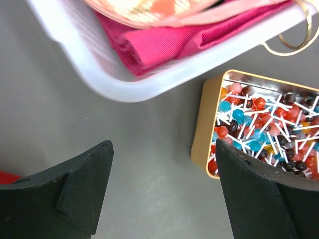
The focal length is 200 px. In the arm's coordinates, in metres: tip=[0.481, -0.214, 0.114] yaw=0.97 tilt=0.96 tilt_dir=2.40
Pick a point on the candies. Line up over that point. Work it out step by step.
Candies: at (259, 125)
Where the gripper would land: (149, 140)
Error right in the image ~ 0.138 m
Error up in the image ~ 0.020 m
Image right, in the arm's axes = (cos(yaw), sin(yaw)) = (cos(0.97), sin(0.97)) = (0.565, 0.825)
Image up, in the arm's axes = (-sin(yaw), cos(yaw)) = (-0.825, 0.565)
Move = error right * image right + error up * image up = 0.138 * (0.565, 0.825) + 0.020 * (-0.825, 0.565) = (0.061, 0.125) m
Goal = tip + move = (0.481, -0.214) + (0.061, 0.125) = (0.542, -0.089) m
Length of the move = sqrt(0.061**2 + 0.125**2) = 0.139 m
Lined up already (within 0.02 m)? 0.139 >= 0.02, so no
